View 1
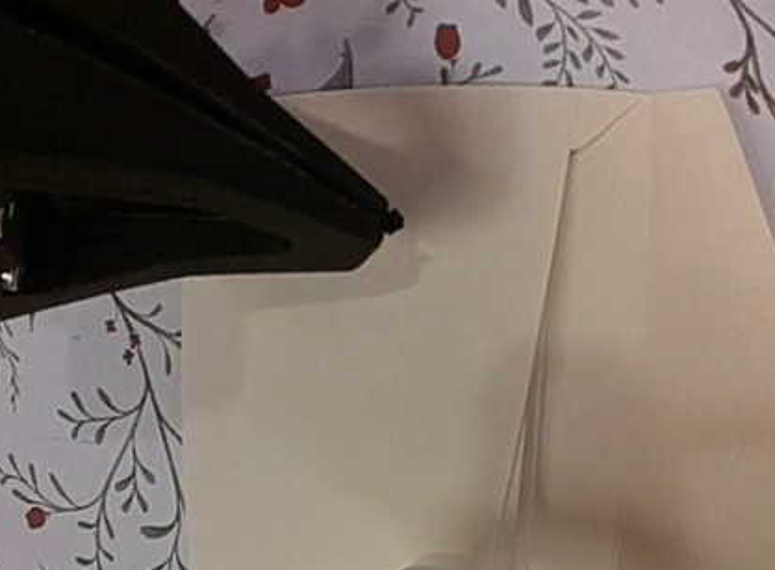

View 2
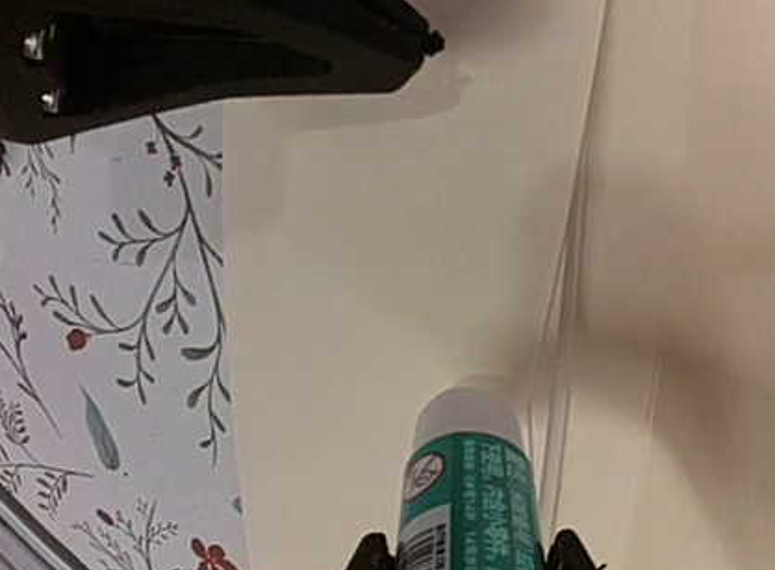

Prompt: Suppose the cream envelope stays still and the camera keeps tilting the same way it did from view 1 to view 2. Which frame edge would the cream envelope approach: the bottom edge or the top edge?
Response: The top edge.

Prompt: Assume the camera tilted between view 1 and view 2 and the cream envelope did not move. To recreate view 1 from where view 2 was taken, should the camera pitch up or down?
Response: Up.

